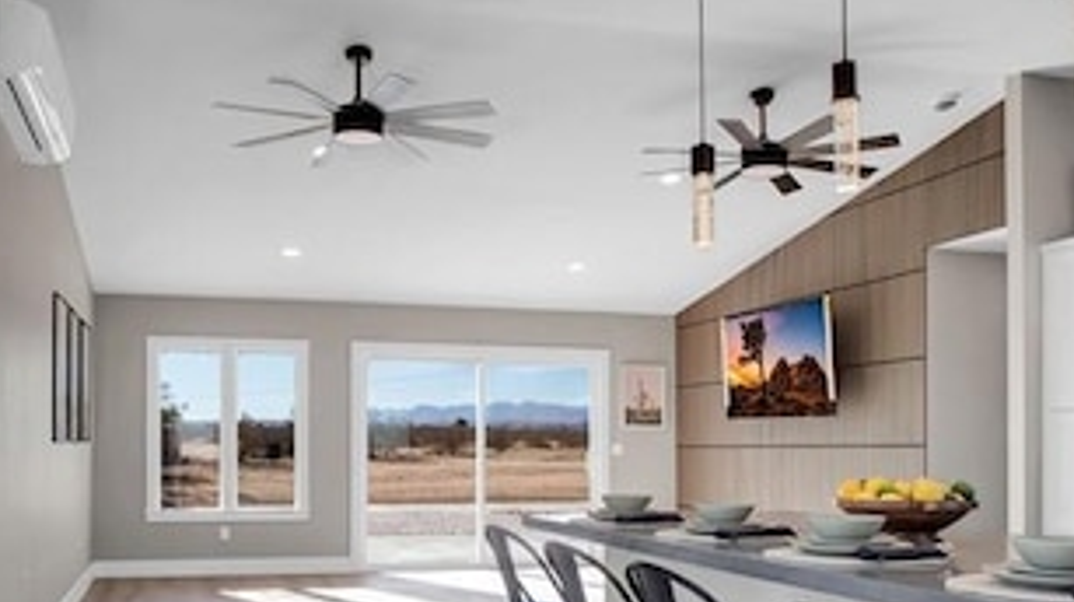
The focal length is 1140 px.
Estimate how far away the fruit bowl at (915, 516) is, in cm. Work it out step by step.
Endpoints: (841, 510), (978, 509)
Physical size ≈ 32.3 cm
Size in the image = √((978 − 841)² + (510 − 509)²) = 137 px
Distance = focal length × physical size ÷ size in the image = 1140 × 32.3 ÷ 137 = 268.8 cm
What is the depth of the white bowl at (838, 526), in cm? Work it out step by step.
Endpoints: (803, 526), (881, 530)
Physical size ≈ 17.0 cm
Size in the image = √((881 − 803)² + (530 − 526)²) = 78 px
Distance = focal length × physical size ÷ size in the image = 1140 × 17.0 ÷ 78 = 248.5 cm
